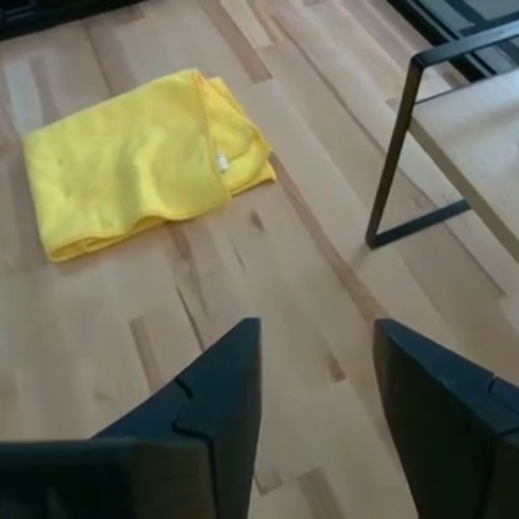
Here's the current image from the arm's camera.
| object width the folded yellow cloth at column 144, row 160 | 8.4 inches. |
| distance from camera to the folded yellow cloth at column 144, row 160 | 16.9 inches. |
